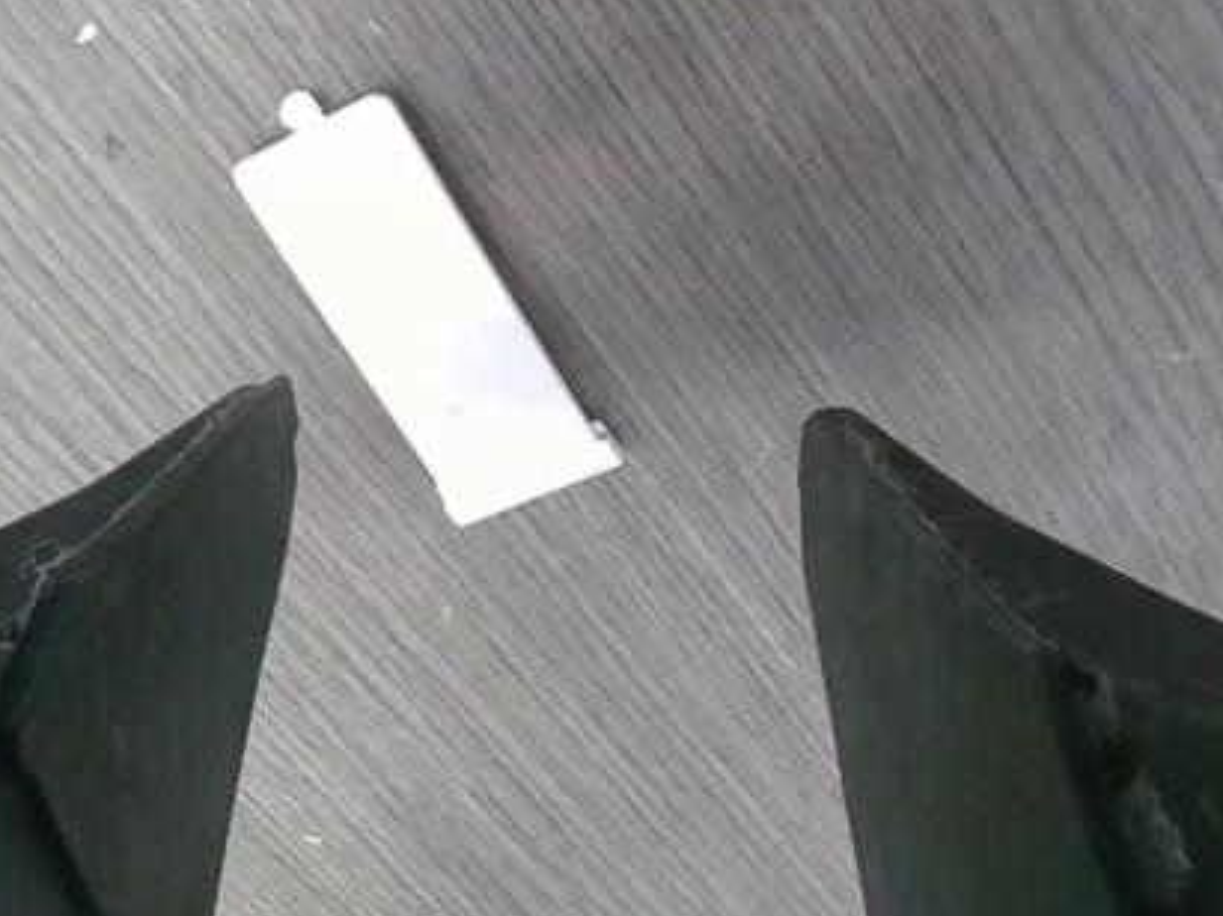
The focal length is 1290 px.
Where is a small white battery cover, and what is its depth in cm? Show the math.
Pixel: (429, 304)
Edge pixels: (286, 100), (542, 494)
Apparent size = sqrt((542 - 286)**2 + (494 - 100)**2) = 470 px
True size ~ 6.5 cm
Depth = focal length * true size / apparent size = 1290 * 6.5 / 470 = 17.8 cm
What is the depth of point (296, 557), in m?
0.196
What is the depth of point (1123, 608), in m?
0.086
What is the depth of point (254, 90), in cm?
16.2
